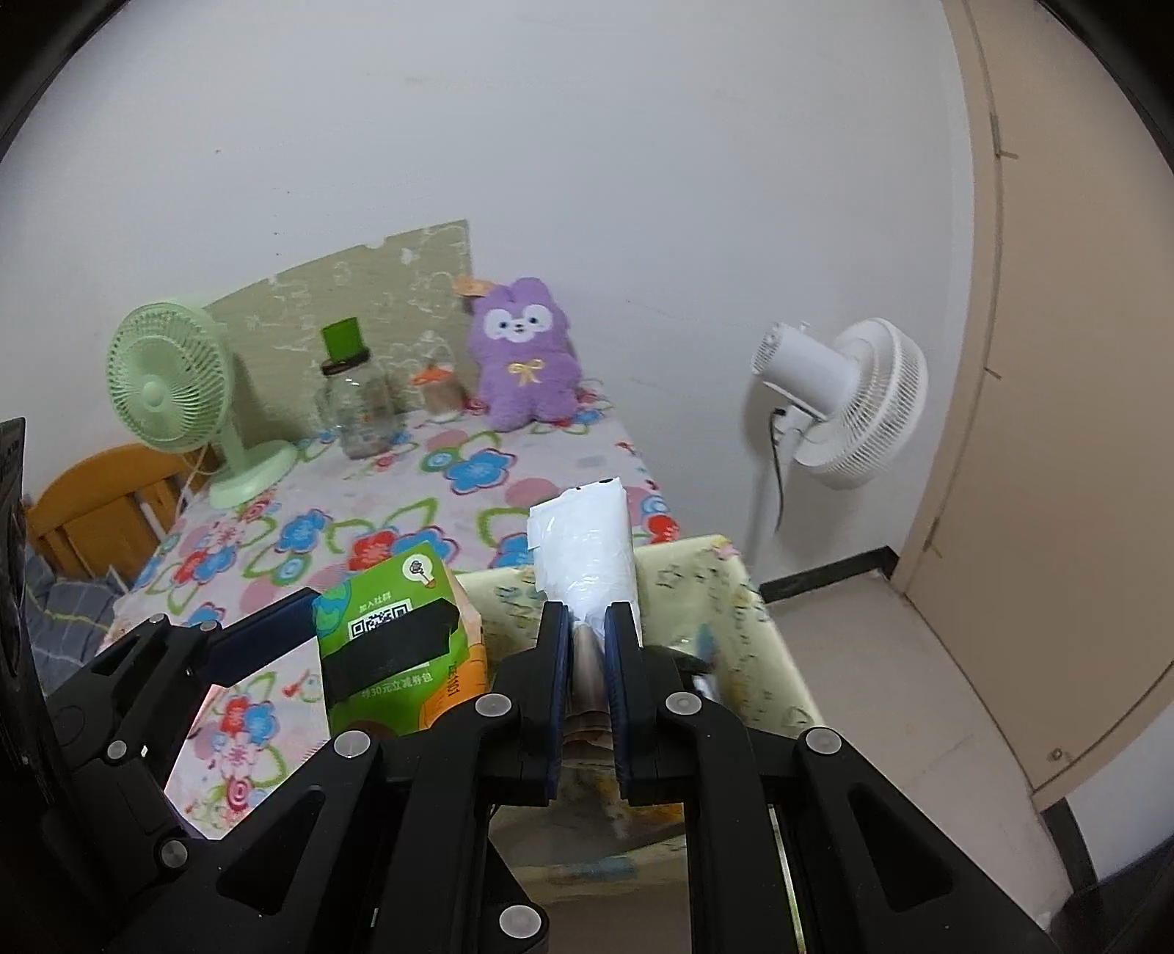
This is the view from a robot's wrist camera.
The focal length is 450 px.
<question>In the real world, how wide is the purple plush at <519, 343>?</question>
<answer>12.5 centimetres</answer>
